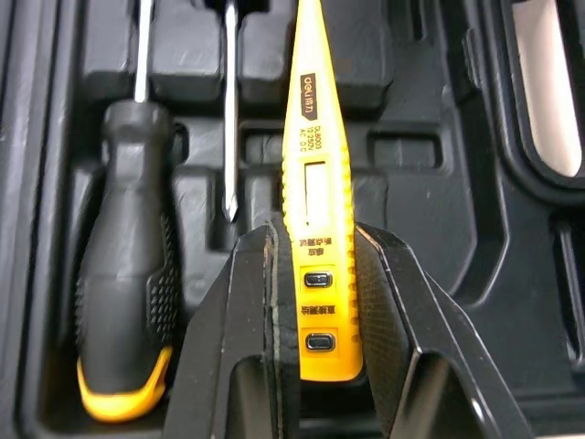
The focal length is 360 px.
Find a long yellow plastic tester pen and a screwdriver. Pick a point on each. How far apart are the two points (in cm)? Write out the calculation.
Long yellow plastic tester pen: at (315, 155), depth ≈ 10.0 cm
Screwdriver: at (126, 296), depth ≈ 9.6 cm
Difference in the image plane ≈ 6.4 cm
Depth difference = 10.0 − 9.6 = 0.4 cm
Straight-line distance = √(difference in the image plane² + depth difference²) = √(6.4² + 0.4²) = 6.4 cm
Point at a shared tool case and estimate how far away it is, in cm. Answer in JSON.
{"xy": [445, 174], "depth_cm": 12.6}
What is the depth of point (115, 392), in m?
0.092
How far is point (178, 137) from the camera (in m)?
0.118
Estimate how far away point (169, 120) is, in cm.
11.2
